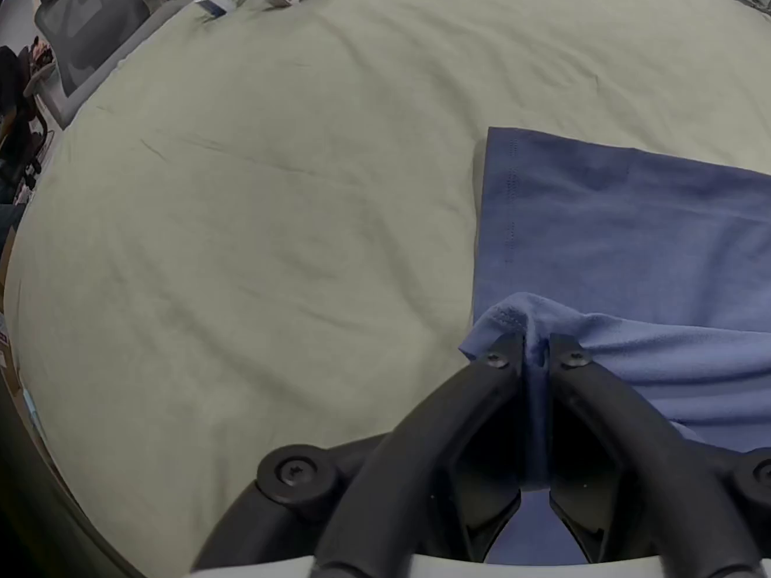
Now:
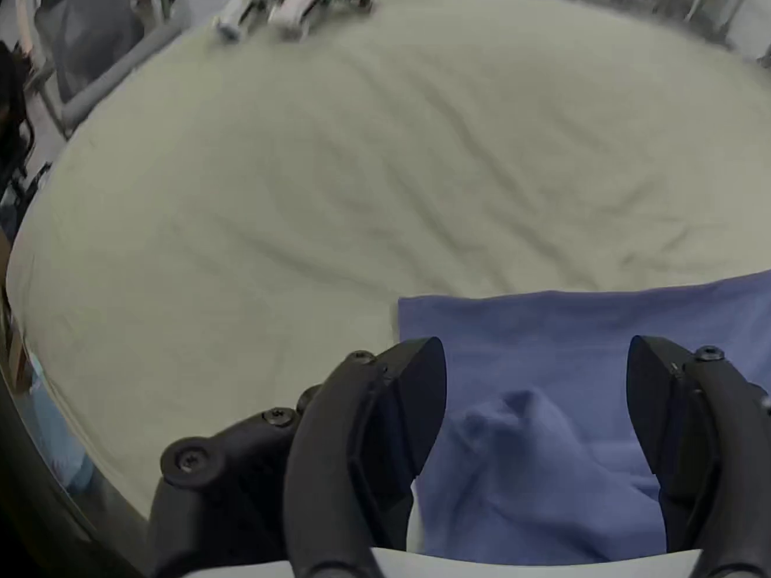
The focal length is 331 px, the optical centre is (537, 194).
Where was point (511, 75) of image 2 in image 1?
[548, 44]
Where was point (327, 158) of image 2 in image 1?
[280, 175]
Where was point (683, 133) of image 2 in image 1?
[770, 135]
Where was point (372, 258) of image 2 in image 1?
[326, 351]
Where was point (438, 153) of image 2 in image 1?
[434, 167]
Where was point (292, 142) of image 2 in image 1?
[244, 149]
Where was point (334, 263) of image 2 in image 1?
[276, 350]
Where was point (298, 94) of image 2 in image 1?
[265, 79]
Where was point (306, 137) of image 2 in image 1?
[262, 142]
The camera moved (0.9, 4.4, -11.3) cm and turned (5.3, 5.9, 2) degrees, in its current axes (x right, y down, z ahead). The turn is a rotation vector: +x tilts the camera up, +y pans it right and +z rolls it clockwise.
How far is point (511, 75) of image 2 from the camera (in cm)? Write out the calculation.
Match in image 1: (548, 44)
Lens distortion: too large to triangulate
Depth by eye ≈ 44.2 cm
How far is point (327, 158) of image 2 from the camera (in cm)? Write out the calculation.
Match in image 1: (280, 175)
Lens distortion: too large to triangulate
Depth by eye ≈ 27.6 cm
